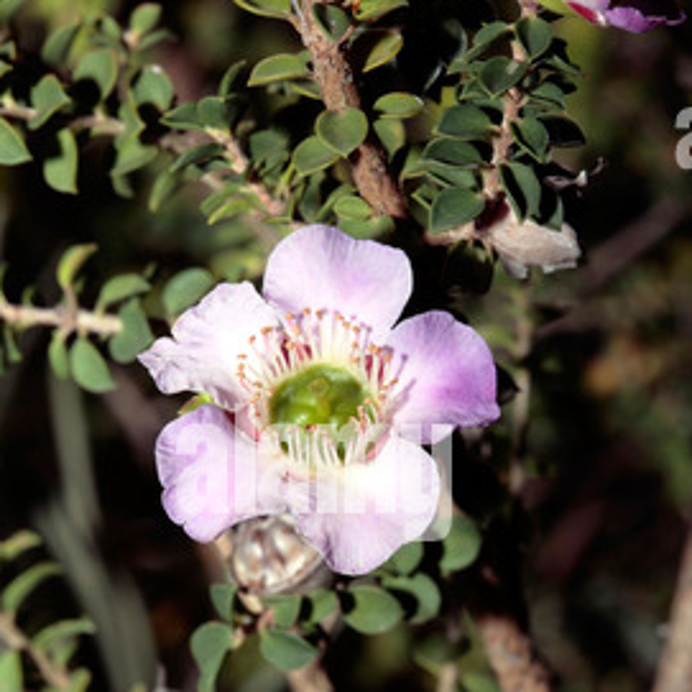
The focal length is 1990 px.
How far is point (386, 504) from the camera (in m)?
0.156
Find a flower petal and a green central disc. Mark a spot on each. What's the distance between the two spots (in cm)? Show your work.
Flower petal: pixel (338, 277), depth ≈ 15.6 cm
Green central disc: pixel (317, 397), depth ≈ 17.0 cm
Difference in the image plane ≈ 0.9 cm
Depth difference = 17.0 - 15.6 = 1.4 cm
Distance = √(difference in the image plane² + depth difference²) = √(0.9² + 1.4²) = 1.7 cm
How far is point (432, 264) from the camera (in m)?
0.162
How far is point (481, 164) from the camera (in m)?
0.155
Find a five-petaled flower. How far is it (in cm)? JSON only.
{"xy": [317, 399], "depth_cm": 17.0}
